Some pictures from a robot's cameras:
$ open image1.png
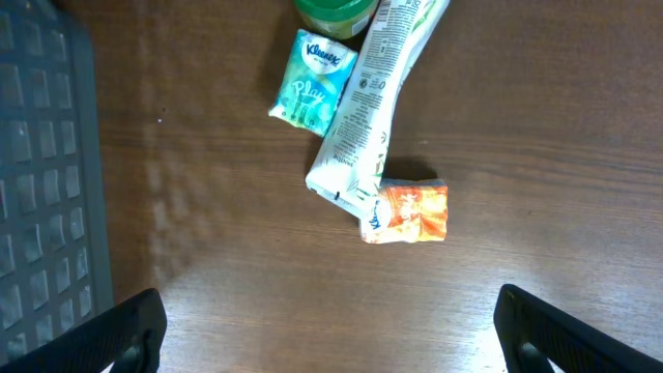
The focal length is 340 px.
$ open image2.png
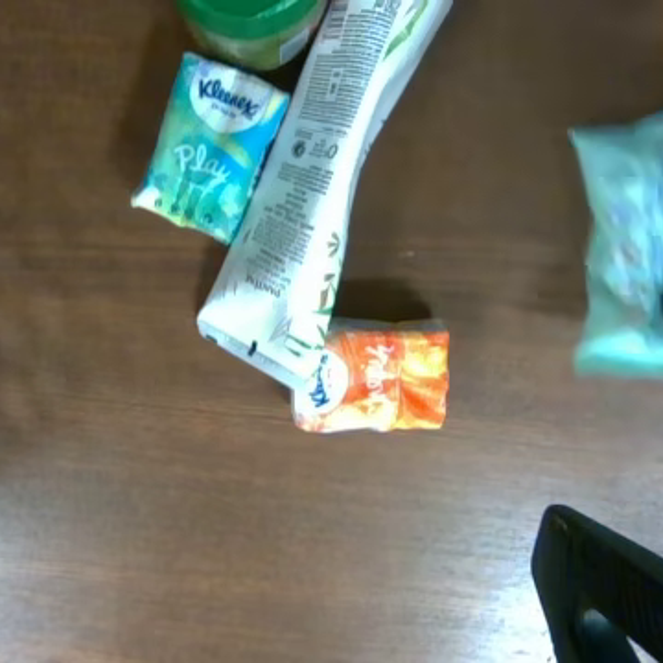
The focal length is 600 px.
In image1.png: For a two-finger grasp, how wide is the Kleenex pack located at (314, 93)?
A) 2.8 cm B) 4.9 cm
B
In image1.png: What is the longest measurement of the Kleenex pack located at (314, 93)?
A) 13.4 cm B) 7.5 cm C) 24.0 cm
B
